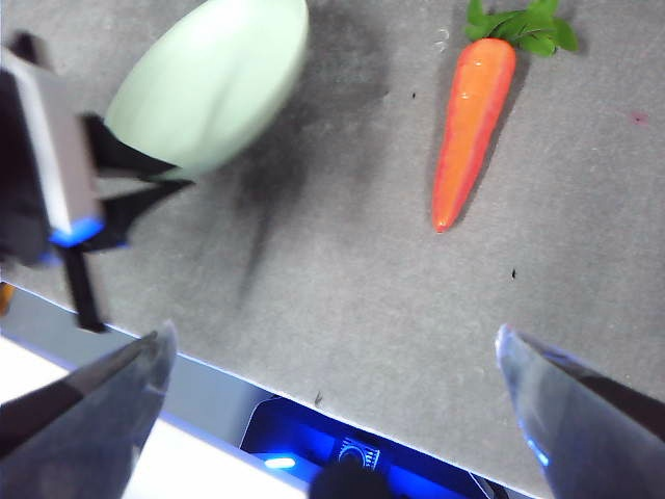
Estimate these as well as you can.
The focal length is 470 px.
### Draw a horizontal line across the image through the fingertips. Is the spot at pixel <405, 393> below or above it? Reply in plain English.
The spot at pixel <405, 393> appears below the fingertips in the image.

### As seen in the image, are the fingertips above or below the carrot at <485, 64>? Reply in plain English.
The fingertips appear below the carrot at <485, 64> in the image.

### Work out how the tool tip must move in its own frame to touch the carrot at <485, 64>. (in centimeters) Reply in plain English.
Shift 10.0 cm to the right, 7.3 cm up and 23.2 cm forward.

